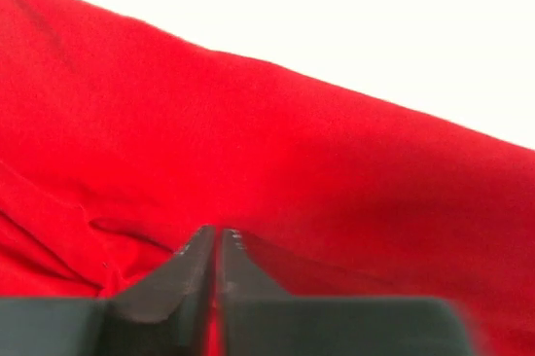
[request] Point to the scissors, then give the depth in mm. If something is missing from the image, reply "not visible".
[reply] not visible
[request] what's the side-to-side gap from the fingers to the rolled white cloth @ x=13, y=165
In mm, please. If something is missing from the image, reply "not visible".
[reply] not visible
